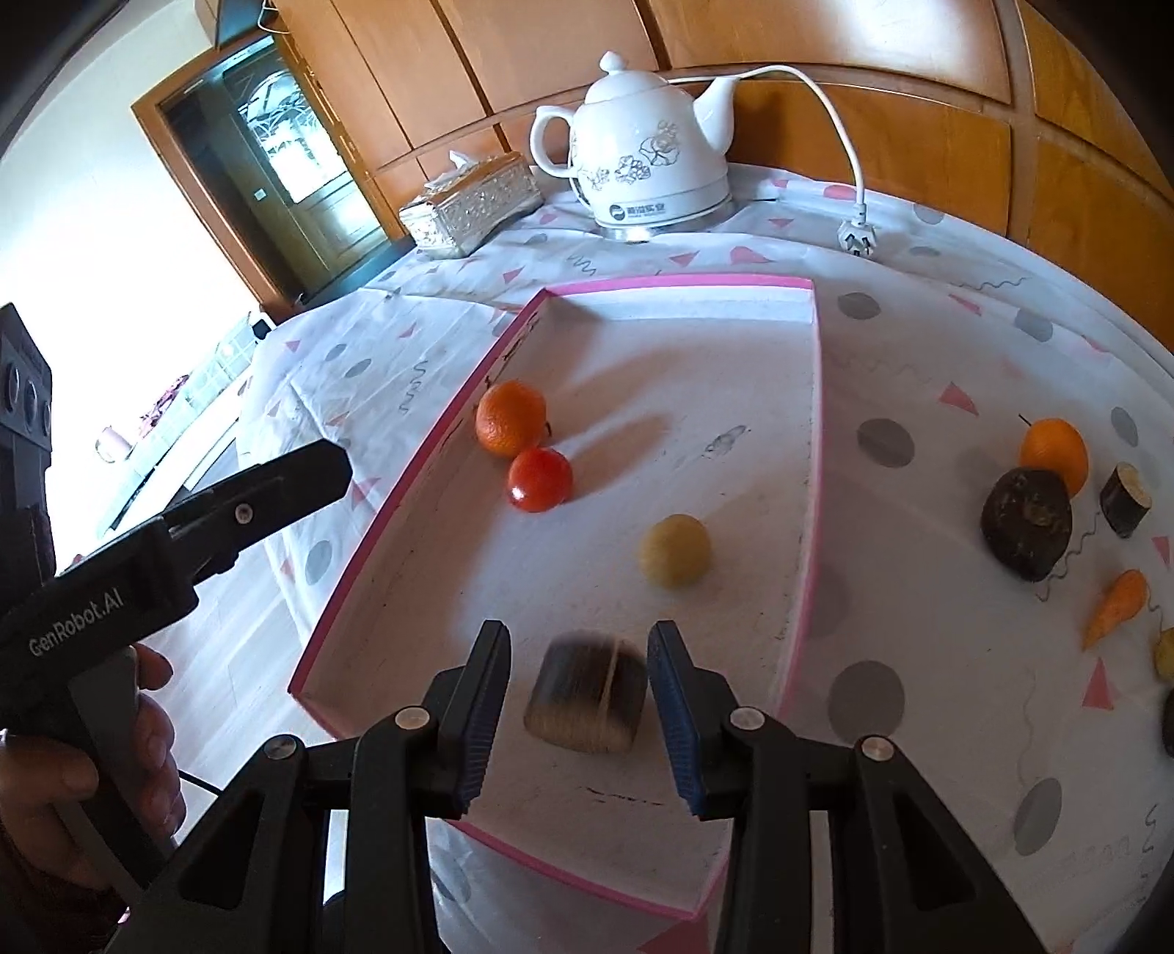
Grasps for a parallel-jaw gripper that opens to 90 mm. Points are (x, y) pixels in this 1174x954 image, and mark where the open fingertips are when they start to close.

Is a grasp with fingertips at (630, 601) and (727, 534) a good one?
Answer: Yes

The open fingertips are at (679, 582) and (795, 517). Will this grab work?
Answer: No

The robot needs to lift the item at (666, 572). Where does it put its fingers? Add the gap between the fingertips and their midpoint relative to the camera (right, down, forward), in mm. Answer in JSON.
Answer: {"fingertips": [[617, 578], [737, 550]], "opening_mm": 48, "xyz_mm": [39, 20, 169]}

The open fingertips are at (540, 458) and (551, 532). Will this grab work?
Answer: Yes

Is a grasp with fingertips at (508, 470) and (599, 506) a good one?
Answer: Yes

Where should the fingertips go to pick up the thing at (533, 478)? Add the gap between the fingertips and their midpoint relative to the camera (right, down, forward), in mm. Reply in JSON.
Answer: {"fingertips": [[485, 527], [603, 456]], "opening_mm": 65, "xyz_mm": [-15, -9, 209]}

